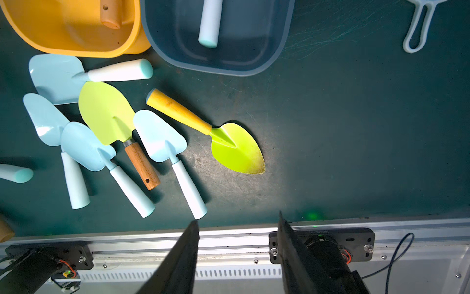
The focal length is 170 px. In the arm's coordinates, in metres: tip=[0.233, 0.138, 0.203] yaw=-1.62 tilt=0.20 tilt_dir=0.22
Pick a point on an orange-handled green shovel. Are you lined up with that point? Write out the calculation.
Orange-handled green shovel: pixel (234, 146)
Going straight down, the gripper lands at: (245, 139)
Error right in the picture ≈ -0.018 m
Error up in the picture ≈ -0.013 m
Picture right, in the arm's axes = (cos(yaw), sin(yaw)) = (cos(-1.62), sin(-1.62)) = (-0.049, -0.999)
Picture up, in the arm's axes = (-sin(yaw), cos(yaw)) = (0.999, -0.049)
Move = error right × picture right + error up × picture up = -0.018 × (-0.049, -0.999) + (-0.013) × (0.999, -0.049) = (-0.012, 0.019) m
Target = tip + move = (0.233, 0.138) + (-0.012, 0.019) = (0.221, 0.157) m
Length of the move = √((-0.012)² + 0.019²) = 0.022 m
Lined up (within 0.02 m)? 0.022 ≥ 0.02, so no
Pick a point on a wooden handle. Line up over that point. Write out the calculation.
Wooden handle: pixel (159, 100)
Going straight down, the gripper lands at: (245, 139)
Error right in the picture ≈ -0.124 m
Error up in the picture ≈ 0.061 m
Picture right, in the arm's axes = (cos(yaw), sin(yaw)) = (cos(-1.62), sin(-1.62)) = (-0.049, -0.999)
Picture up, in the arm's axes = (-sin(yaw), cos(yaw)) = (0.999, -0.049)
Move = error right × picture right + error up × picture up = -0.124 × (-0.049, -0.999) + 0.061 × (0.999, -0.049) = (0.067, 0.121) m
Target = tip + move = (0.233, 0.138) + (0.067, 0.121) = (0.300, 0.259) m
Length of the move = √(0.067² + 0.121²) = 0.138 m
Lined up before moving (within 0.02 m)? 0.138 ≥ 0.02, so no
